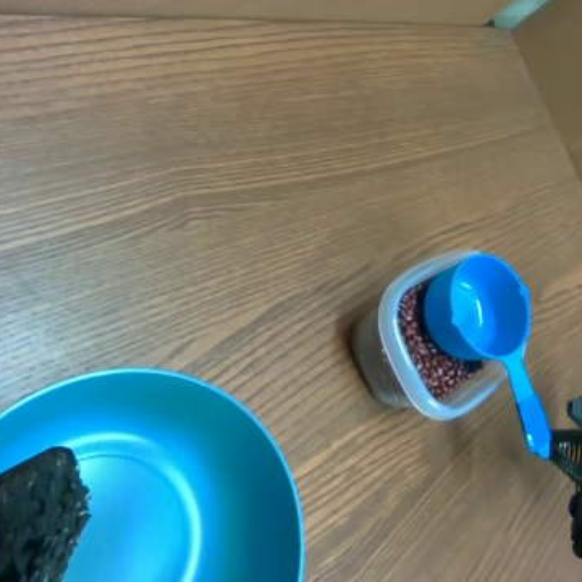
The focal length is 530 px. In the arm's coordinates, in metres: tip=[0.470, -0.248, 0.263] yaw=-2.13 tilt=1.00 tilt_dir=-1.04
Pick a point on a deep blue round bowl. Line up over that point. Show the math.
Deep blue round bowl: pixel (198, 519)
Spot straight below the gripper: (58, 491)
Offset right in the image ~ 0.067 m
Offset up in the image ~ -0.013 m
Image right, in the arm's axes = (cos(yaw), sin(yaw)) = (cos(-2.13), sin(-2.13)) = (-0.531, -0.848)
Image up, in the arm's axes = (-sin(yaw), cos(yaw)) = (0.848, -0.531)
Move = offset right * image right + offset up * image up = 0.067 * (-0.531, -0.848) + (-0.013) * (0.848, -0.531) = (-0.047, -0.050) m
Goal = tip + move = (0.470, -0.248) + (-0.047, -0.050) = (0.423, -0.298) m
Distance to move = sqrt((-0.047)**2 + (-0.050)**2) = 0.069 m
Lined up already (within 0.02 m)? 0.069 >= 0.02, so no
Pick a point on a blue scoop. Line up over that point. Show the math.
Blue scoop: pixel (477, 293)
Spot straight below the gripper: (58, 491)
Offset right in the image ~ 0.291 m
Offset up in the image ~ 0.169 m
Image right, in the arm's axes = (cos(yaw), sin(yaw)) = (cos(-2.13), sin(-2.13)) = (-0.531, -0.848)
Image up, in the arm's axes = (-sin(yaw), cos(yaw)) = (0.848, -0.531)
Move = offset right * image right + offset up * image up = 0.291 * (-0.531, -0.848) + 0.169 * (0.848, -0.531) = (-0.011, -0.337) m
Goal = tip + move = (0.470, -0.248) + (-0.011, -0.337) = (0.459, -0.585) m
Distance to move = sqrt((-0.011)**2 + (-0.337)**2) = 0.337 m
Lined up already (within 0.02 m)? 0.337 >= 0.02, so no
